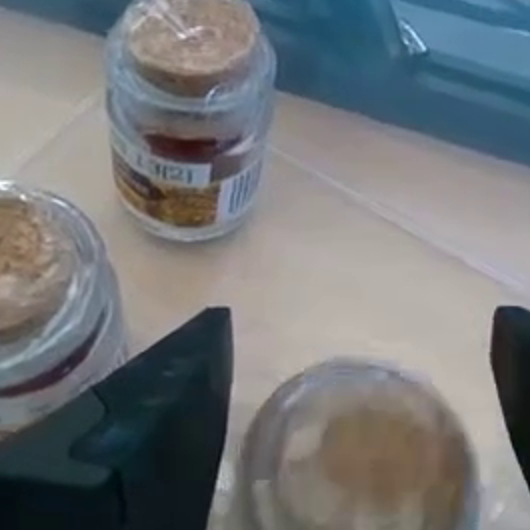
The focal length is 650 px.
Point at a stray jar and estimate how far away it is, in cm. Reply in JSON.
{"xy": [191, 61], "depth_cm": 13.5}
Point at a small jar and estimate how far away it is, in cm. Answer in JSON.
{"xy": [355, 489], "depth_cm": 9.3}
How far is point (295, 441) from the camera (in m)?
0.097
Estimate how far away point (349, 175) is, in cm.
20.6
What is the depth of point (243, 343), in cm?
17.1
